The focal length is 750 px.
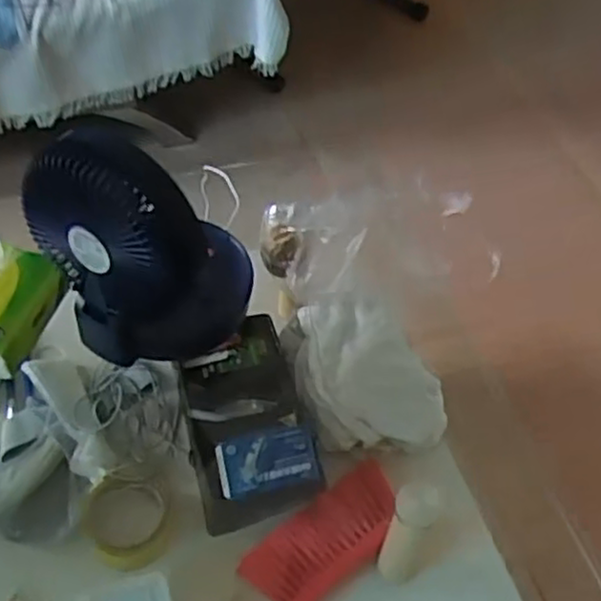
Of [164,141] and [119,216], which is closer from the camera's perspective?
[119,216]

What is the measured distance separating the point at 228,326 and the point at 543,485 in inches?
26.37

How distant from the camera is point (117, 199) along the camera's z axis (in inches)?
25.16

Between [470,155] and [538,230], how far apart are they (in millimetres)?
514

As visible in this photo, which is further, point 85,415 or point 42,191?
point 85,415

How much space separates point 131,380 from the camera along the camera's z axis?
1.005 metres

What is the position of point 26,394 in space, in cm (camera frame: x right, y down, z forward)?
(-35.5, 12.2, 97.2)

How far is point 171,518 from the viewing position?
2.892 feet

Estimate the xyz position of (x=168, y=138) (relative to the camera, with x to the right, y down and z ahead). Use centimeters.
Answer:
(-33.0, -40.3, 185.6)

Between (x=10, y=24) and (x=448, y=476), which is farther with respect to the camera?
(x=10, y=24)

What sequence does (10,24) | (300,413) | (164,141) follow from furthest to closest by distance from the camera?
(164,141)
(10,24)
(300,413)

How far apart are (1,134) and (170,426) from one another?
94.7 cm

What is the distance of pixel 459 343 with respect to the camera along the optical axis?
1353 millimetres

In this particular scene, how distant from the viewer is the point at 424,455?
0.942 metres

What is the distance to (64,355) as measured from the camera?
1.042 metres

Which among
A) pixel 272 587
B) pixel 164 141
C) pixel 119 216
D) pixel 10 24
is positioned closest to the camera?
pixel 119 216

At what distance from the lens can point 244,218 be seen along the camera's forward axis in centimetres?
195.0

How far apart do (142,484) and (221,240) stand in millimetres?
304

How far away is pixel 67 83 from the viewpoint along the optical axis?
62.49 inches

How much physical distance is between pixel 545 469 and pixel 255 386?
1.931 feet

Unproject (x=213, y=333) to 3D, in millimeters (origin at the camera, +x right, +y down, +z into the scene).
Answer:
(-97, 36, 833)

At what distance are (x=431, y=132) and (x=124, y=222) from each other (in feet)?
4.149

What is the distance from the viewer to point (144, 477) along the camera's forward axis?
35.53 inches
